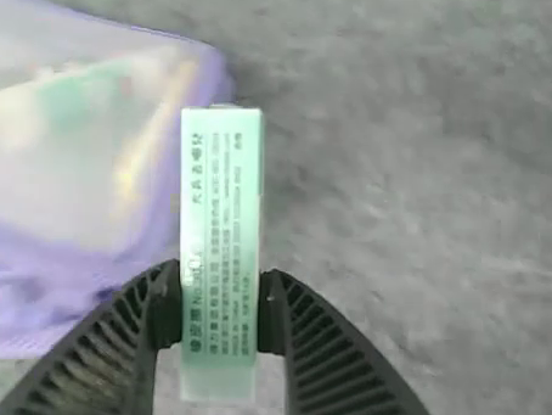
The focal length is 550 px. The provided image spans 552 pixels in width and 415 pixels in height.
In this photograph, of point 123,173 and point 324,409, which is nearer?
point 324,409

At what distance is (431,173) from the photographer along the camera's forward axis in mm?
293

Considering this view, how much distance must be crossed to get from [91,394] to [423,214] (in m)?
0.231

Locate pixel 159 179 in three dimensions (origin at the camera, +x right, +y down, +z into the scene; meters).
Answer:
(-0.062, -0.015, 0.291)

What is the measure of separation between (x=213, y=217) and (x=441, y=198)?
19.5 cm

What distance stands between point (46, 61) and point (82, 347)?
251mm

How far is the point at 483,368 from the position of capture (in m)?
0.282

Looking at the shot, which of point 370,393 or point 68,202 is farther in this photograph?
point 68,202

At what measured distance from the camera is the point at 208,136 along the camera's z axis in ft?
0.398

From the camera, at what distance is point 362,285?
11.40 inches

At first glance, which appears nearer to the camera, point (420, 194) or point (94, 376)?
point (94, 376)

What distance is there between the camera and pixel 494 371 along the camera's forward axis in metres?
0.282

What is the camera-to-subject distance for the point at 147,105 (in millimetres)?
296

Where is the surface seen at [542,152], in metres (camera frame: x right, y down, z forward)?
(0.139, -0.029, 0.291)

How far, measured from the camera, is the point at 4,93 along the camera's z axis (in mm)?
302

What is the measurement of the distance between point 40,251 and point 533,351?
25.6cm

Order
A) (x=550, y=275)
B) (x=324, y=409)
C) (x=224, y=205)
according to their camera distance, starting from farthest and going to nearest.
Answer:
(x=550, y=275)
(x=224, y=205)
(x=324, y=409)

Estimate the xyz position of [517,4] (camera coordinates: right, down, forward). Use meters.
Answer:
(0.130, -0.110, 0.298)

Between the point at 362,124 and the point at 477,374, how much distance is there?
0.460ft

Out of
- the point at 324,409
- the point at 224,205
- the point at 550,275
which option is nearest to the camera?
the point at 324,409

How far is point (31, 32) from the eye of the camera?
312 millimetres

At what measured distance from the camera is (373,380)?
9.6 cm

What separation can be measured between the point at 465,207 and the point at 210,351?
199mm
